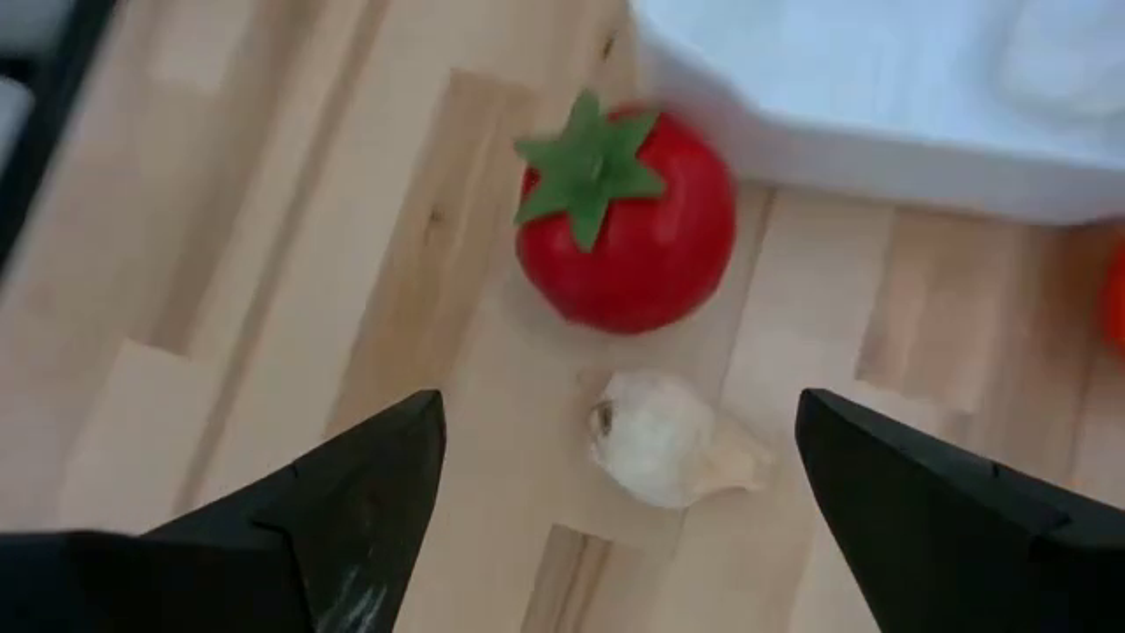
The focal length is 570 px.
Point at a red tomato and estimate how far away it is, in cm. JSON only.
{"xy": [626, 215], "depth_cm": 14.8}
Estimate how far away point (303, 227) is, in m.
0.218
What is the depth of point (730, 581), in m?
0.196
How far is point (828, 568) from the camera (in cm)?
19.5
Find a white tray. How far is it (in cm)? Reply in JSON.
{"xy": [844, 106], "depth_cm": 21.0}
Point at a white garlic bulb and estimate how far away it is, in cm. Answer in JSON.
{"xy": [674, 438], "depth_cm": 16.6}
